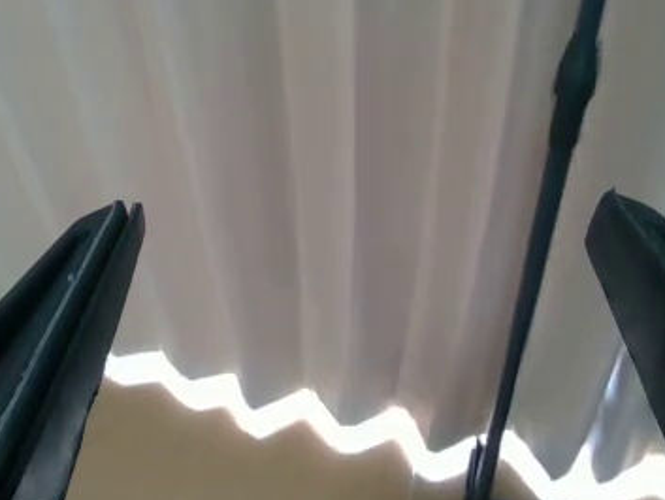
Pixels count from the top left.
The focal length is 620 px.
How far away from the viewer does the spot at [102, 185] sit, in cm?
Roughly 102.2 centimeters from the viewpoint.
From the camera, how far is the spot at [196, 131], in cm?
Depth: 89.0 centimeters.
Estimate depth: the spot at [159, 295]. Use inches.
46.4 inches or so.
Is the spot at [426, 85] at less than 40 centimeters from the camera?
no
